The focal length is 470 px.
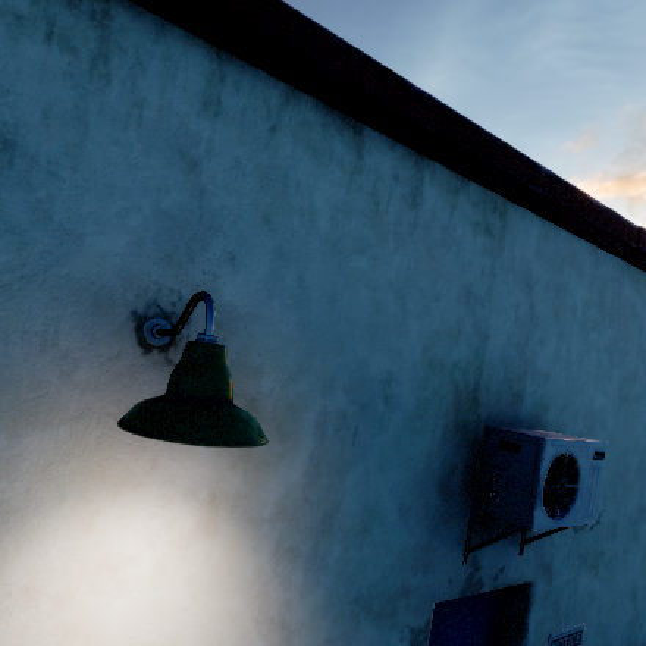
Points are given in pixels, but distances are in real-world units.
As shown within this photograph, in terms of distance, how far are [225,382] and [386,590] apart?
6.53ft

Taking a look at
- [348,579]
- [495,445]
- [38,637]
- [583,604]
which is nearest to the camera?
[38,637]

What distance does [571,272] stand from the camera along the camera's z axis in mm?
3778

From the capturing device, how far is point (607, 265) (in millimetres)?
4105

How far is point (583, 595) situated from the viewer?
4.09 metres

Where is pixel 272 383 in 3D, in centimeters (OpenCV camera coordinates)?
(-24, 29, 217)

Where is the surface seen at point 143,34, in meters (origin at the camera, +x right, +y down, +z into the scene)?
(-0.69, -1.09, 1.82)

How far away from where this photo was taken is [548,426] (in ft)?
12.0

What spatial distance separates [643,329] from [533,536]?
2278mm

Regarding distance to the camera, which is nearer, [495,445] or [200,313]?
[200,313]

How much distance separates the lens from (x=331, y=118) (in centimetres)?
237

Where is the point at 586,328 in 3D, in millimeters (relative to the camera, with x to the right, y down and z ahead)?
(2027, 61, 3942)

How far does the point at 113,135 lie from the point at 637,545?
5.57 meters

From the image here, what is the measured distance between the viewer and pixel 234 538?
80.6 inches

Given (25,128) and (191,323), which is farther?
(191,323)

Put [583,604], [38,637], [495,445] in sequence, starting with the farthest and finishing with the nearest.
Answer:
1. [583,604]
2. [495,445]
3. [38,637]

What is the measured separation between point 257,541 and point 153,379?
938 mm

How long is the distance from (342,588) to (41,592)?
1515mm

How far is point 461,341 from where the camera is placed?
301cm

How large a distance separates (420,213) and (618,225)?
2130 millimetres

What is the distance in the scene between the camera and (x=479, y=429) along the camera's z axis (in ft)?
10.3

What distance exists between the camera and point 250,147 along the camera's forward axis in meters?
2.10

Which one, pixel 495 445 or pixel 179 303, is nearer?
pixel 179 303
